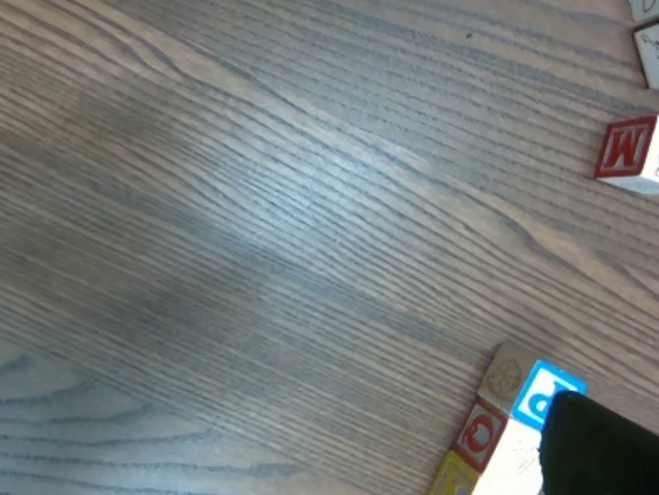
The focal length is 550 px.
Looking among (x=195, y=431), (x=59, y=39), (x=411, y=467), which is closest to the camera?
(x=59, y=39)

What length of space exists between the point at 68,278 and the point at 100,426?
0.072 metres

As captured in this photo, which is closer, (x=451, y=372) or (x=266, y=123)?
(x=266, y=123)

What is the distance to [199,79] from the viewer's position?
24.7 cm

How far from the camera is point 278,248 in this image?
0.264 meters

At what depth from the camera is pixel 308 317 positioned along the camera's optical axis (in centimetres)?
27.1

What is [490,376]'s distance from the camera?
0.294 meters

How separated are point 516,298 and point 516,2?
5.91 inches

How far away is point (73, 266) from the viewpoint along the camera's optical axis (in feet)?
0.784

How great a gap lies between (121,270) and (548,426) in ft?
0.651

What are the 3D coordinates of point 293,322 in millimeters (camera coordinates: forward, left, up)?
(269, 18, -36)

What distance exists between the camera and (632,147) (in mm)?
285

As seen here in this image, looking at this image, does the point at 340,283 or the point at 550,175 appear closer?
the point at 340,283

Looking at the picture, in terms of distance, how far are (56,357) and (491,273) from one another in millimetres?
219

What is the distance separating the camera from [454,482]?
0.922 ft

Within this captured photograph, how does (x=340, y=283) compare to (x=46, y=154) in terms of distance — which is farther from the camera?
(x=340, y=283)

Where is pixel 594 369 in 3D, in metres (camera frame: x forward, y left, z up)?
(0.315, -0.139, -0.065)

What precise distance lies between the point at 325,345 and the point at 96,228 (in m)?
0.124

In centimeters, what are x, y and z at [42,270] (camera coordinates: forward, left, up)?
(23.5, 13.2, -1.1)

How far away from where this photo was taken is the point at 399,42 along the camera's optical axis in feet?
0.889

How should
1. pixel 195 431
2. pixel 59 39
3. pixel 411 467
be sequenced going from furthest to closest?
pixel 411 467 → pixel 195 431 → pixel 59 39

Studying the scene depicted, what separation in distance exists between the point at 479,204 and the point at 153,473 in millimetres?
209

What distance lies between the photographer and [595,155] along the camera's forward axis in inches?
11.97
